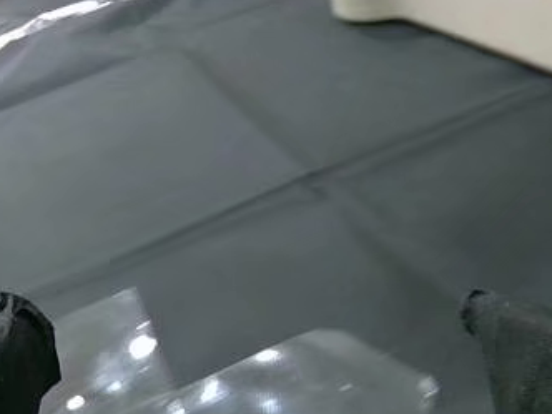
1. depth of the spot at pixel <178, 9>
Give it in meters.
Around 0.450 m.
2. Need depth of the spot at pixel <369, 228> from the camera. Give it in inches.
Around 8.5 in.
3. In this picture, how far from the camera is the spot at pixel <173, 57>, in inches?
Around 14.9 in.
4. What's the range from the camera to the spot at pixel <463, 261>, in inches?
Around 7.6 in.
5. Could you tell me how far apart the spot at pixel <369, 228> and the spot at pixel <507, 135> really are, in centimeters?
Around 6.3 cm.
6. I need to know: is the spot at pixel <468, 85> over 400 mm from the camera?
No.
